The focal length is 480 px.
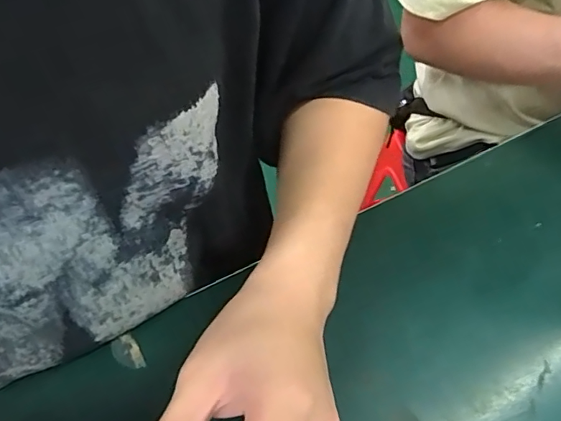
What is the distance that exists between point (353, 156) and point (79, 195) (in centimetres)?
17.6

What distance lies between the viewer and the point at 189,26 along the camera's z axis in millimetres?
229

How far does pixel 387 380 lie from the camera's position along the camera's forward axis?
0.313 meters

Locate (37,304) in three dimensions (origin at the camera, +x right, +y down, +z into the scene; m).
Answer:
(-0.131, 0.053, 0.268)

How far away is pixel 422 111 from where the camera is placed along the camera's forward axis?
674 mm

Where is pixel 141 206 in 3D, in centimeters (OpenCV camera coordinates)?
(-8.0, -0.1, 29.1)

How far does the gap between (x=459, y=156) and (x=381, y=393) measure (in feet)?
1.464

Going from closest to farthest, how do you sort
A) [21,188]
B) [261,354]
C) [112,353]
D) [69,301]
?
[261,354]
[21,188]
[69,301]
[112,353]

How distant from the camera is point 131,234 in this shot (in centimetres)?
29.9

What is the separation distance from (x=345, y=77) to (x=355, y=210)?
95 mm

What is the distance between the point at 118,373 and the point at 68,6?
226mm

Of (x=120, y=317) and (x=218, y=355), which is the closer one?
(x=218, y=355)

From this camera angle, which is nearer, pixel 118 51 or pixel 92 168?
pixel 118 51

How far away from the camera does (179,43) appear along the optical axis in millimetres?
228

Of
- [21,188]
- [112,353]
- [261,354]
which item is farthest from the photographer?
[112,353]

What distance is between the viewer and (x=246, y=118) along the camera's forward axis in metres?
0.327

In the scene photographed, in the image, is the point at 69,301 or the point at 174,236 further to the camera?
the point at 174,236

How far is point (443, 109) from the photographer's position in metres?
0.652

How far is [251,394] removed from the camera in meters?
0.188

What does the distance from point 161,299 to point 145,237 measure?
1.93 inches

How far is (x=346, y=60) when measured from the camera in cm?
33.7

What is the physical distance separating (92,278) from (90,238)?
0.027 meters

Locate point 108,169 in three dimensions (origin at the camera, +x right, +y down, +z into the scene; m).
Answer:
(-0.083, -0.018, 0.245)
